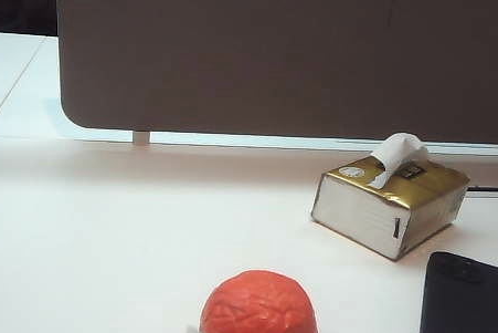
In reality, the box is 9 cm wide.
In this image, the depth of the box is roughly 46 cm.
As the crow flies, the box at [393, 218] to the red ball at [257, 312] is 23 cm.
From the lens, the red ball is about 28 cm away.
